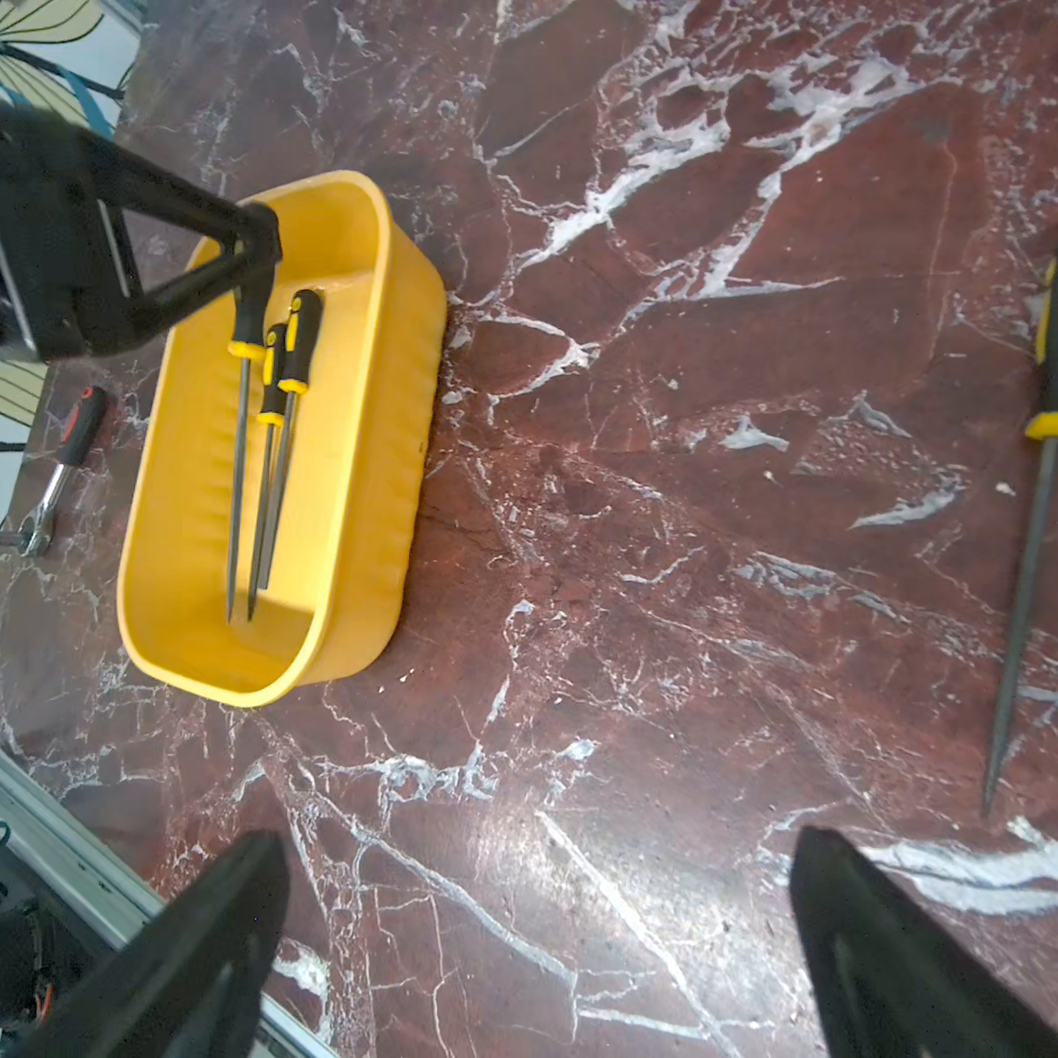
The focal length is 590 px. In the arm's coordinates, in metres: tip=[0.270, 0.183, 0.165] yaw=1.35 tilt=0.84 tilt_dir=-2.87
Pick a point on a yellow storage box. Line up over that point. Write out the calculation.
Yellow storage box: pixel (330, 604)
Going straight down, the gripper lands at: (726, 760)
Error right in the picture ≈ -0.148 m
Error up in the picture ≈ 0.056 m
Picture right, in the arm's axes = (cos(yaw), sin(yaw)) = (cos(1.35), sin(1.35)) = (0.219, 0.976)
Picture up, in the arm's axes = (-sin(yaw), cos(yaw)) = (-0.976, 0.219)
Move = error right · picture right + error up · picture up = -0.148 · (0.219, 0.976) + 0.056 · (-0.976, 0.219) = (-0.087, -0.132) m
New position = tip + move = (0.270, 0.183) + (-0.087, -0.132) = (0.183, 0.051) m
Distance to move = √((-0.087)² + (-0.132)²) = 0.158 m
Lined up to begin with (within 0.02 m)? 0.158 ≥ 0.02, so no
